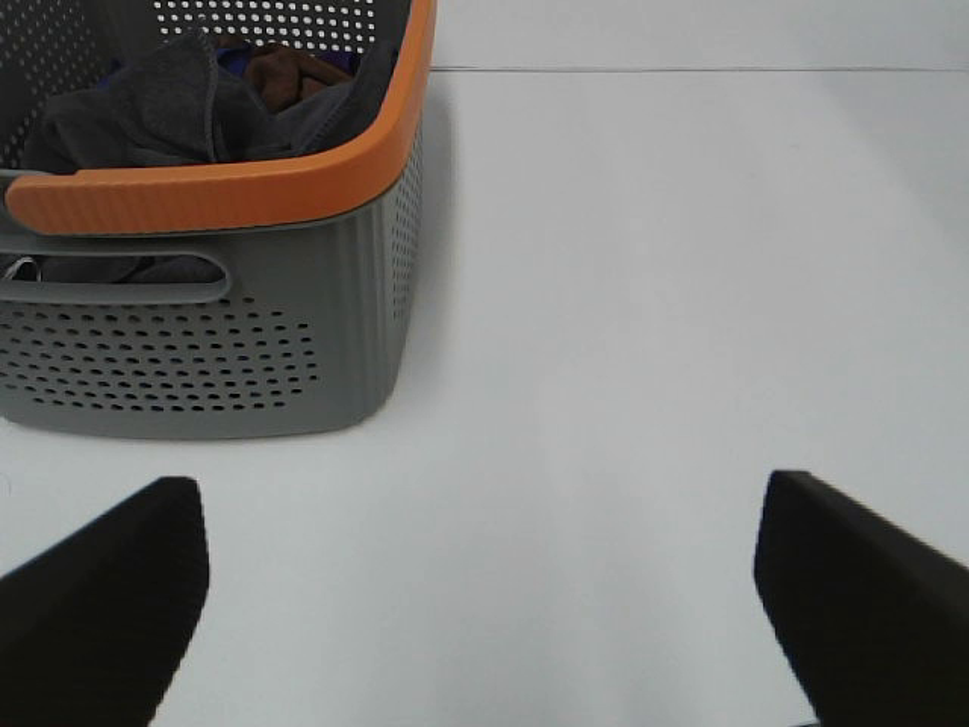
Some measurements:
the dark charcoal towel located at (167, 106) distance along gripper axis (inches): 14
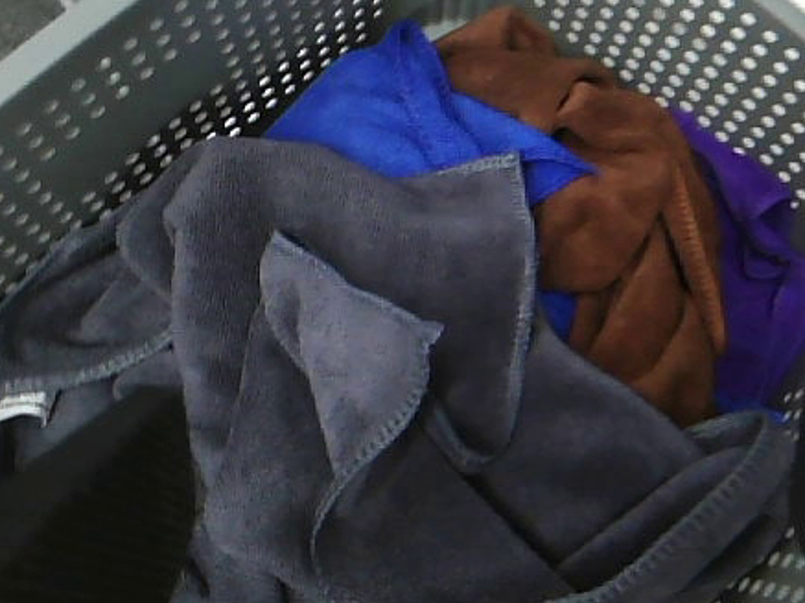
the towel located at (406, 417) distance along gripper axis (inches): 5
